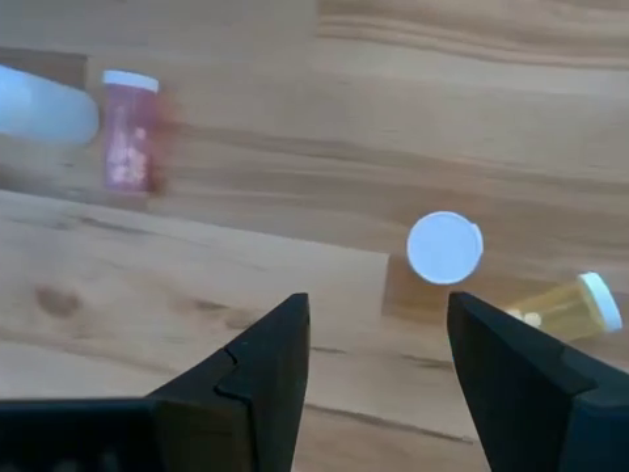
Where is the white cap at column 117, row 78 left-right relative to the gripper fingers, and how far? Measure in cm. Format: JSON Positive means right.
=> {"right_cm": -13.1}
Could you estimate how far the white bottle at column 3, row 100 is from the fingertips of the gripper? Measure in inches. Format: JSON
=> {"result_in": 8.2}
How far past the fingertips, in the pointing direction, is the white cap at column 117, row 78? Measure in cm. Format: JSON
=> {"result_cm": 14.2}
